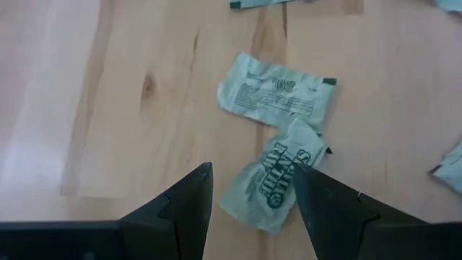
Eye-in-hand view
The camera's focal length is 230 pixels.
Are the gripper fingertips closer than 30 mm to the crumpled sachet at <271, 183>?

yes

